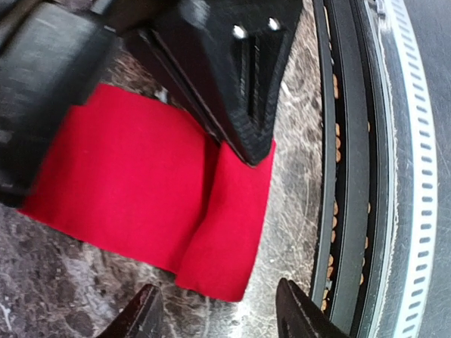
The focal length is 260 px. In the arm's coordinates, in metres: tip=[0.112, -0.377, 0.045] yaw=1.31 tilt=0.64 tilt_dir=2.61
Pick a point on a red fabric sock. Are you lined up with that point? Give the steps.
Red fabric sock: pixel (135, 182)
Where the gripper would land if lowered vertically: (214, 285)
Gap right in the picture ≈ -0.034 m
Gap up in the picture ≈ 0.046 m
Picture right, in the arm's axes = (cos(yaw), sin(yaw)) = (cos(1.31), sin(1.31)) = (0.258, 0.966)
Picture up, in the arm's axes = (-sin(yaw), cos(yaw)) = (-0.966, 0.258)
Move = gap right × picture right + gap up × picture up = -0.034 × (0.258, 0.966) + 0.046 × (-0.966, 0.258) = (-0.053, -0.021) m
New position = tip + move = (0.112, -0.377) + (-0.053, -0.021) = (0.059, -0.398) m
Length of the move = √((-0.053)² + (-0.021)²) = 0.057 m
Lined up (within 0.02 m)? 0.057 ≥ 0.02, so no
